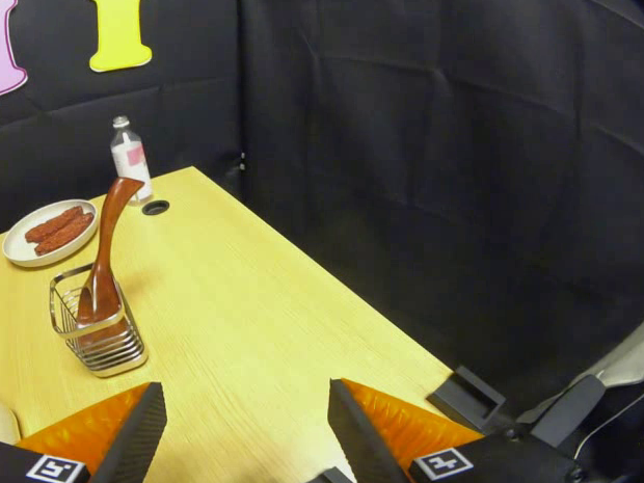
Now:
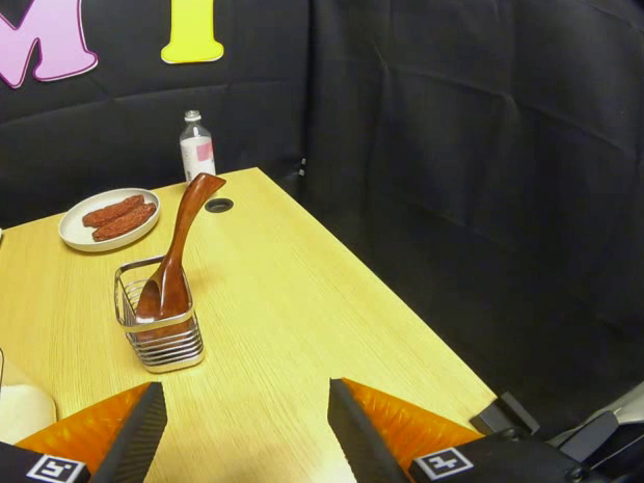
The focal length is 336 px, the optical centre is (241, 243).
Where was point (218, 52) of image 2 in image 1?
[146, 56]
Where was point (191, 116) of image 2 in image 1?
[119, 122]
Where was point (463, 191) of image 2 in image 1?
[403, 171]
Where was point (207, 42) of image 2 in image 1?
[134, 46]
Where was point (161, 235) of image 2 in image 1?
[97, 242]
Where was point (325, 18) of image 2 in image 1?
[252, 12]
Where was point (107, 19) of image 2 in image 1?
[36, 33]
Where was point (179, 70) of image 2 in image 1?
[109, 77]
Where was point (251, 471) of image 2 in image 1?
[208, 466]
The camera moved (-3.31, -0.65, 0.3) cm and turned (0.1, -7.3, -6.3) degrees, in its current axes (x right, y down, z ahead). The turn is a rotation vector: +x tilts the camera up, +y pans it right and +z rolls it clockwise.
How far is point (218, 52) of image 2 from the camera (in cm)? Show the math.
Match in image 1: (146, 56)
Lens distortion: too large to triangulate
Estimated depth ≈ 73.6 cm
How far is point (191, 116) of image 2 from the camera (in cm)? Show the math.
Match in image 1: (119, 122)
Lens distortion: too large to triangulate
Estimated depth ≈ 59.9 cm
